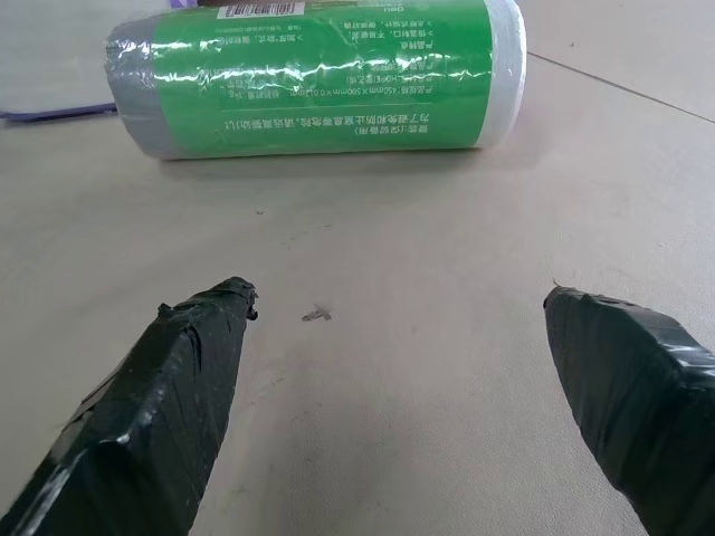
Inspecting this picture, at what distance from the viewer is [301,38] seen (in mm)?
162

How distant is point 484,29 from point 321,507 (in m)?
0.167

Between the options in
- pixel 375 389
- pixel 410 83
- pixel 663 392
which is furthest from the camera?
pixel 410 83

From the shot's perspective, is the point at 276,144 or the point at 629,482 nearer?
the point at 629,482

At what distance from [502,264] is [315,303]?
0.064m

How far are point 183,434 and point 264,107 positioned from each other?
0.437 ft

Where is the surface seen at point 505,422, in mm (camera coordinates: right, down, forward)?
(39, 39, 112)

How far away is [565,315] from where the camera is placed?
9.3cm

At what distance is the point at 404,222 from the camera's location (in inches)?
6.42

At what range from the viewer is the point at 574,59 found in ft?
0.816

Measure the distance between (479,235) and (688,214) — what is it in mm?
79

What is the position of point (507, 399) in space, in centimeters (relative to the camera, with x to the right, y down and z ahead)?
(4.1, 3.5, 11.6)

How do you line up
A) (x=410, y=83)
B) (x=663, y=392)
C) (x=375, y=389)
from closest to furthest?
(x=663, y=392), (x=375, y=389), (x=410, y=83)

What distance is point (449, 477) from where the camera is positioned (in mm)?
103

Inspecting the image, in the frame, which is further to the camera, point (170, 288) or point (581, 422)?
point (170, 288)

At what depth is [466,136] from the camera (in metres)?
0.182

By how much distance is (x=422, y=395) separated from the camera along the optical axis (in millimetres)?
118

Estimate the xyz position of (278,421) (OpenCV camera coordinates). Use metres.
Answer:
(-0.019, 0.040, 0.114)

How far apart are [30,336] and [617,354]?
0.498ft

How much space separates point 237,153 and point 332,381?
0.359 ft

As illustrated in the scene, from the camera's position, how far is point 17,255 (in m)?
0.155

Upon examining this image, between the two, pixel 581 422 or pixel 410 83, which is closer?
pixel 581 422

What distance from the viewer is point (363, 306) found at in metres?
0.139
